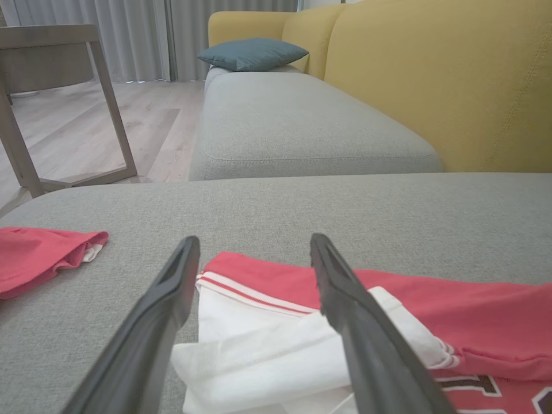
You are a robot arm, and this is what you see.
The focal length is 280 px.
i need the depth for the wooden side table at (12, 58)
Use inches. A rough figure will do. 26 inches
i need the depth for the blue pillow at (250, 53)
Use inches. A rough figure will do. 60 inches
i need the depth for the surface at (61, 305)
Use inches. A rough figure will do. 8 inches
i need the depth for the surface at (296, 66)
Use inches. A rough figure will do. 74 inches
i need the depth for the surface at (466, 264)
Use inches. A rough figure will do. 10 inches
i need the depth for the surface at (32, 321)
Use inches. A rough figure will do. 7 inches
